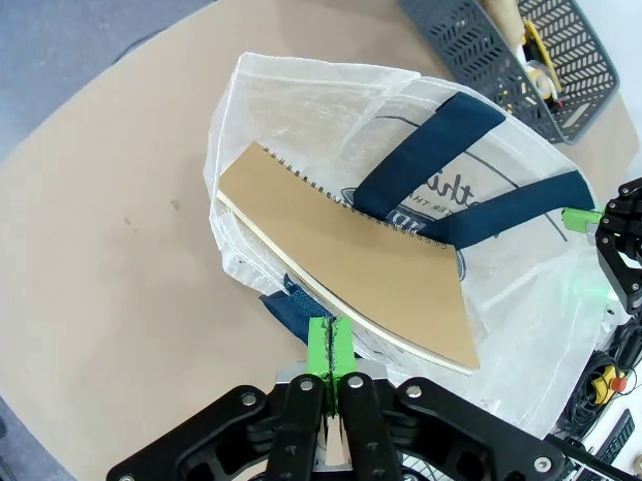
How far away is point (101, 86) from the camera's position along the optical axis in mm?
362

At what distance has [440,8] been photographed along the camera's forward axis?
38.6 centimetres

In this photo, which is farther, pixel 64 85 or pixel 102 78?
pixel 64 85

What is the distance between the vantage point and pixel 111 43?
1.122m

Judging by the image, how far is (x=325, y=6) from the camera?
42.0 cm

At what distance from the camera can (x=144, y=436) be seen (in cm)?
39.2

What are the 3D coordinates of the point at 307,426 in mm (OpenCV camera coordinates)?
(-3, 45, 84)

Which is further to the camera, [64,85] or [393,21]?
[64,85]

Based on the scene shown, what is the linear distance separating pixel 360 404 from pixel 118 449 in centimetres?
46.1

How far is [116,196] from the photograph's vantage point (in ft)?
1.231

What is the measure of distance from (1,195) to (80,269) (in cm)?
14.9

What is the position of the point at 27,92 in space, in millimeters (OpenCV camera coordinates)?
(-1141, -578, 1050)

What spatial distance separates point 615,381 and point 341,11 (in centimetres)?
100.8

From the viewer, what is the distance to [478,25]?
35.6 centimetres

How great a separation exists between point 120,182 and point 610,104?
2.882 ft

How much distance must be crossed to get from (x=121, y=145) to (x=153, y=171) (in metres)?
0.052

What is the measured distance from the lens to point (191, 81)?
1.273 ft

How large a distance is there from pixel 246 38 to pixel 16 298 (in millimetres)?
426

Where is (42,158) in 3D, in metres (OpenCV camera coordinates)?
(-0.328, -0.098, 0.349)

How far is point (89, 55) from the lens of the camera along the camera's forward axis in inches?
43.44

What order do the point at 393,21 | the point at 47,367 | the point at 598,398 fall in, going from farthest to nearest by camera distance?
1. the point at 598,398
2. the point at 393,21
3. the point at 47,367

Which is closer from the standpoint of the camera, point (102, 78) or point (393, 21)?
point (102, 78)

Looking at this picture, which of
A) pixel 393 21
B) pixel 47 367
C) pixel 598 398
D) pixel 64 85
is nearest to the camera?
pixel 47 367
